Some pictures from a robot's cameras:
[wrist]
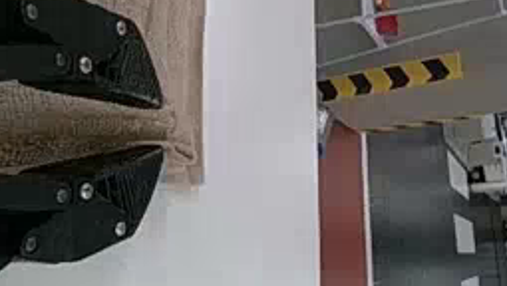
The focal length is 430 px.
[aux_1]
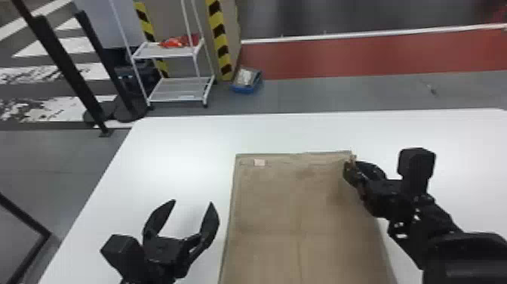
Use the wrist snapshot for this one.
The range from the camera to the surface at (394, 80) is 2.0 metres.
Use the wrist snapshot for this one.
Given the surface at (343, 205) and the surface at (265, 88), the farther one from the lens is the surface at (343, 205).
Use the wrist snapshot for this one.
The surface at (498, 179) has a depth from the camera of 7.8 metres.
